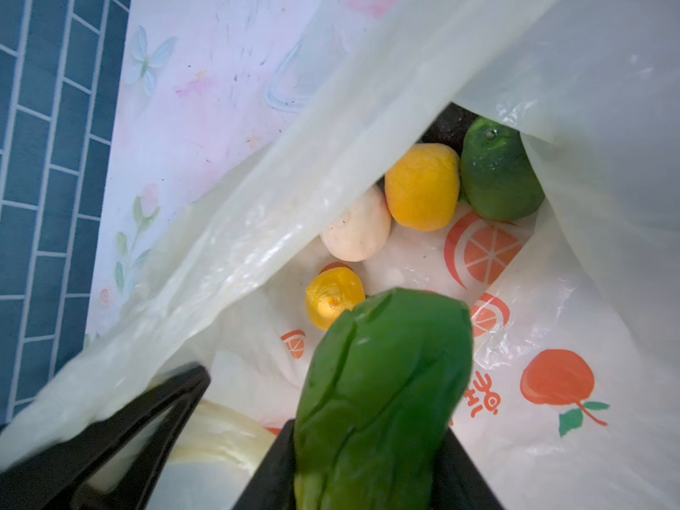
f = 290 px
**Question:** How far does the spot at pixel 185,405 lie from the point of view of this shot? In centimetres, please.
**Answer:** about 15.2 cm

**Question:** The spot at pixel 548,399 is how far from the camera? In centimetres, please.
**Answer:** about 20.4 cm

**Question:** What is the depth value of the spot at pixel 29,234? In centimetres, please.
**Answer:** about 46.2 cm

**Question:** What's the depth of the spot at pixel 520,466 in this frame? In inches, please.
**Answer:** about 8.1 in

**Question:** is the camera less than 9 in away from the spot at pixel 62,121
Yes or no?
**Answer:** no

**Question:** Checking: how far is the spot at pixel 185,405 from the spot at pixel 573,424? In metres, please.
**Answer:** about 0.259 m

